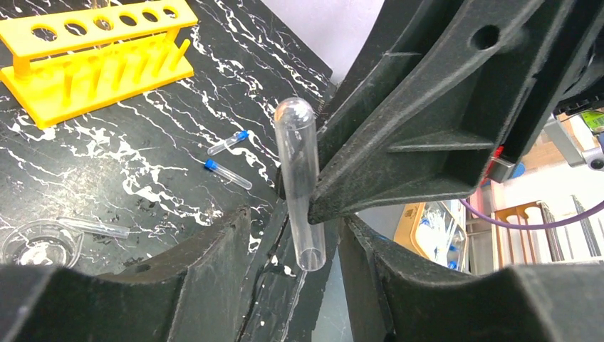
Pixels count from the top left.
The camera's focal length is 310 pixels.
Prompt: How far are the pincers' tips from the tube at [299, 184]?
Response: 4.9 centimeters

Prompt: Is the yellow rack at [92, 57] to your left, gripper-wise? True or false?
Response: true

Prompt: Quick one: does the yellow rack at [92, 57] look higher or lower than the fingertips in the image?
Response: higher

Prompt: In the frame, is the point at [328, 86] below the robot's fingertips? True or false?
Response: false

